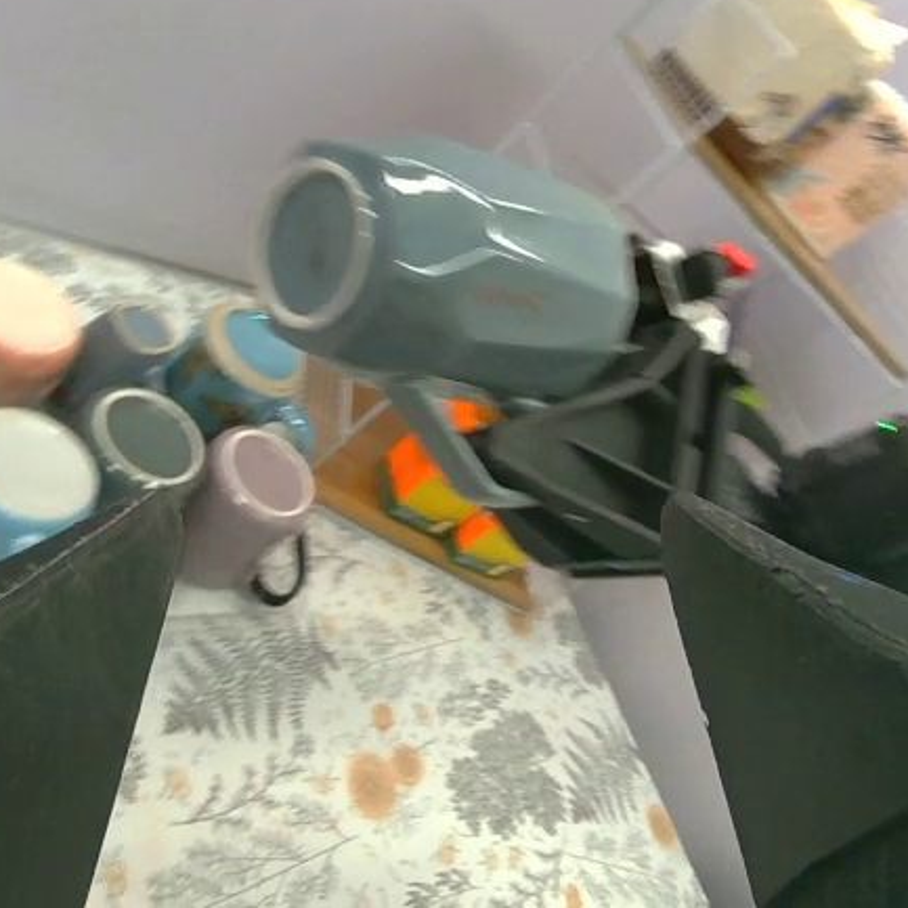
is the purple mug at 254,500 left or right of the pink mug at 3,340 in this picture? right
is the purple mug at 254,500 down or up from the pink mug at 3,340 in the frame down
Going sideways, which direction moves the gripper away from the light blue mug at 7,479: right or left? right
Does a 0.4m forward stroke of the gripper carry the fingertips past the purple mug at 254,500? yes
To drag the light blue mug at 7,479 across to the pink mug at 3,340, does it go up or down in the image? up
